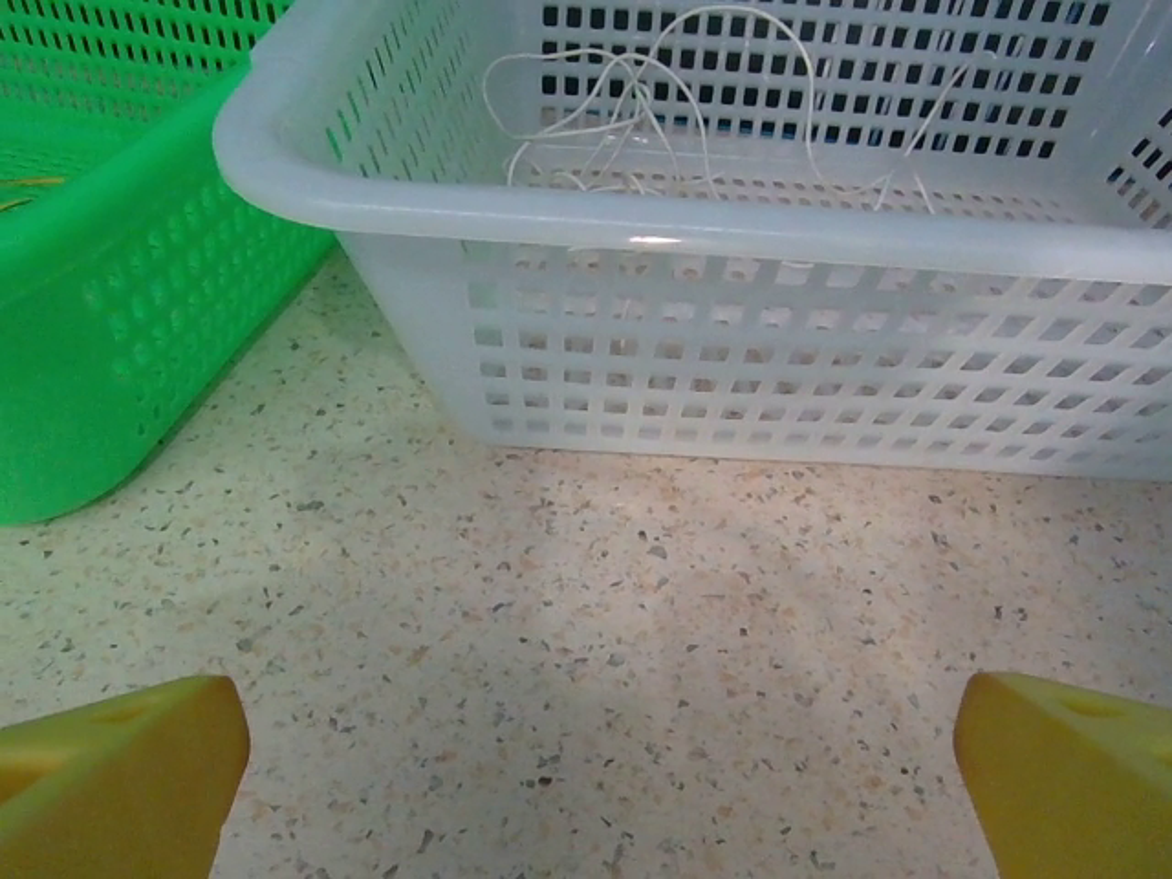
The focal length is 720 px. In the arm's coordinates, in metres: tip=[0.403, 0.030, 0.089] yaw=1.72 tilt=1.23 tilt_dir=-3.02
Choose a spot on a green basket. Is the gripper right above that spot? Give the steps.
Green basket: at (140, 273)
Going straight down, the gripper lands at: (573, 870)
Offset right in the image ≈ -0.110 m
Offset up in the image ≈ 0.111 m
Image right, in the arm's axes = (cos(yaw), sin(yaw)) = (cos(1.72), sin(1.72)) = (-0.149, 0.989)
Image up, in the arm's axes = (-sin(yaw), cos(yaw)) = (-0.989, -0.149)
Move = offset right × image right + offset up × image up = -0.110 × (-0.149, 0.989) + 0.111 × (-0.989, -0.149) = (-0.093, -0.125) m
Goal = tip + move = (0.403, 0.030) + (-0.093, -0.125) = (0.310, -0.095) m
Distance to move = √((-0.093)² + (-0.125)²) = 0.156 m
Lined up (within 0.02 m)? 0.156 ≥ 0.02, so no
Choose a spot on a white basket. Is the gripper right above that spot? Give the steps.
White basket: at (779, 319)
Going straight down, the gripper lands at: (573, 870)
Offset right in the image ≈ 0.041 m
Offset up in the image ≈ 0.091 m
Image right, in the arm's axes = (cos(yaw), sin(yaw)) = (cos(1.72), sin(1.72)) = (-0.149, 0.989)
Image up, in the arm's axes = (-sin(yaw), cos(yaw)) = (-0.989, -0.149)
Move = offset right × image right + offset up × image up = 0.041 × (-0.149, 0.989) + 0.091 × (-0.989, -0.149) = (-0.096, 0.027) m
Goal = tip + move = (0.403, 0.030) + (-0.096, 0.027) = (0.307, 0.057) m
Distance to move = √((-0.096)² + 0.027²) = 0.100 m
Lined up (within 0.02 m)? 0.100 ≥ 0.02, so no
